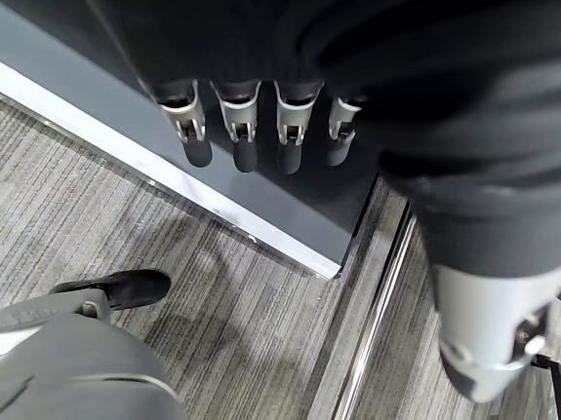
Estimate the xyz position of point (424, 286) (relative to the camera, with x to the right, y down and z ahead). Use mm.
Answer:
(403, 216, 828)

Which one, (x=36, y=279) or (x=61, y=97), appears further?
(x=36, y=279)

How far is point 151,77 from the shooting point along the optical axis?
0.093 meters

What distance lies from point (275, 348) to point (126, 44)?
0.668m

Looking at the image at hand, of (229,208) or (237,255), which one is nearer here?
(229,208)

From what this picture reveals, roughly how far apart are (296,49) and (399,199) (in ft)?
2.739

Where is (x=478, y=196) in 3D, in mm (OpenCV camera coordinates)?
(40, -3, 61)

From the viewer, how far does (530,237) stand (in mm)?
60

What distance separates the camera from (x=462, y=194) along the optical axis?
0.063 m

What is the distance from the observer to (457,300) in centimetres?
7.6

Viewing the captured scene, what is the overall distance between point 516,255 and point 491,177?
0.063 feet

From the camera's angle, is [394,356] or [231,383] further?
[394,356]

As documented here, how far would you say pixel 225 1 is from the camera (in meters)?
0.067

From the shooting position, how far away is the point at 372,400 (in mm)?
717

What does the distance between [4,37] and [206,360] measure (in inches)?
23.40

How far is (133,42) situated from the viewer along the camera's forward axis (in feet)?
0.258

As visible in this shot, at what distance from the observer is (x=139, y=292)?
20.89 inches

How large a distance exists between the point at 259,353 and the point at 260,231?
0.970 ft

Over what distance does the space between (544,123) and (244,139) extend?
160mm

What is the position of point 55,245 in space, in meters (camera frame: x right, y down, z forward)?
(-0.392, 0.062, 0.532)

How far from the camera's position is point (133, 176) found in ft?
1.955

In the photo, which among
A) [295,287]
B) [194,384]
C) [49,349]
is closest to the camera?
[49,349]

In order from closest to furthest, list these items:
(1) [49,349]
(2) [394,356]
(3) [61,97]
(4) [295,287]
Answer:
(1) [49,349], (3) [61,97], (4) [295,287], (2) [394,356]
